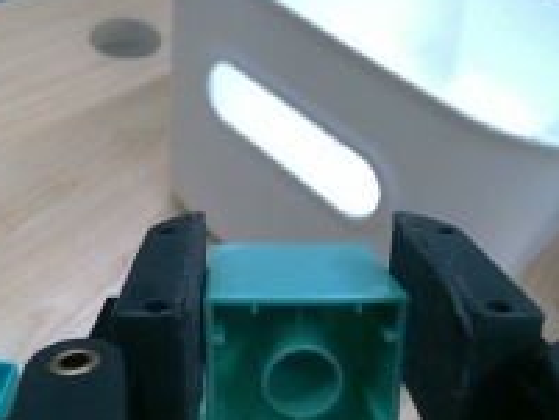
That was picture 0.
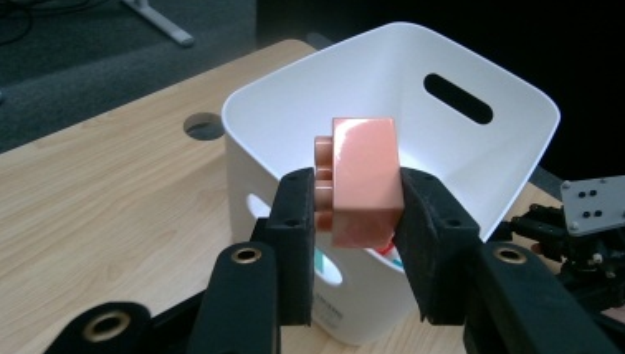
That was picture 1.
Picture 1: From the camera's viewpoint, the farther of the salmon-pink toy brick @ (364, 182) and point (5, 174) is point (5, 174).
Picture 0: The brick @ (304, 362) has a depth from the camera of 9 cm.
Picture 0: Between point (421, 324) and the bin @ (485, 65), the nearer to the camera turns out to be point (421, 324).
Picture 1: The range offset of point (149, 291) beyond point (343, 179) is 19 cm.
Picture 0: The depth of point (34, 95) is 36 cm.
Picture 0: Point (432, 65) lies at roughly 44 cm from the camera.
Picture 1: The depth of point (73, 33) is 155 cm.
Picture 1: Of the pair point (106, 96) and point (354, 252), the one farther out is point (106, 96).
